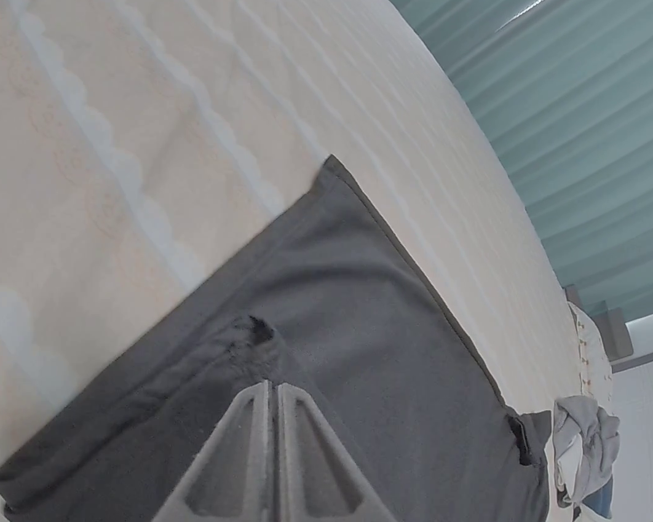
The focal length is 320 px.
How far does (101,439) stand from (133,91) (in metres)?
0.176

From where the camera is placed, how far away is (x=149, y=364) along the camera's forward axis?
116 millimetres

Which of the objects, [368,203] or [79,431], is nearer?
[79,431]

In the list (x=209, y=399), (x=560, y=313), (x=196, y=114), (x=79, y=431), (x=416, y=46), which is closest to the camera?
(x=79, y=431)

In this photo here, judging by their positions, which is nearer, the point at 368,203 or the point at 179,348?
the point at 179,348

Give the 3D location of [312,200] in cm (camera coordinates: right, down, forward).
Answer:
(-0.9, -4.2, 22.4)

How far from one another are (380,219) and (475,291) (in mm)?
215

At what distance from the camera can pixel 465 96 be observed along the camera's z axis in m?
1.302

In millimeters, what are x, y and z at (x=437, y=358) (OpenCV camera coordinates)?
(95, 83, 268)

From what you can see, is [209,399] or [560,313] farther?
[560,313]

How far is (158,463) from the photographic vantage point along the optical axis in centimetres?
10.1

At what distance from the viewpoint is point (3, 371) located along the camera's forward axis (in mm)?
74

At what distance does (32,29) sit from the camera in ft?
0.334

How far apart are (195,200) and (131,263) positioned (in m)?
0.051

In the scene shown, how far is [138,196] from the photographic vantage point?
0.438ft

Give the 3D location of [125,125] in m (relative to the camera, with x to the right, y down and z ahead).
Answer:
(-0.104, -0.070, 0.136)

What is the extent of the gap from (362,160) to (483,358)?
269 millimetres

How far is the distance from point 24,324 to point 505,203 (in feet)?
3.171

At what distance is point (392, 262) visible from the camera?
0.261m

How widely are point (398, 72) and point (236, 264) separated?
1.844ft

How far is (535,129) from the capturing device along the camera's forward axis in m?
1.243

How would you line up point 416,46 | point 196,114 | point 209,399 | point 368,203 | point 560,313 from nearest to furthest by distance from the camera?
point 209,399, point 196,114, point 368,203, point 416,46, point 560,313

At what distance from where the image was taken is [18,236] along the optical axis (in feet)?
0.291
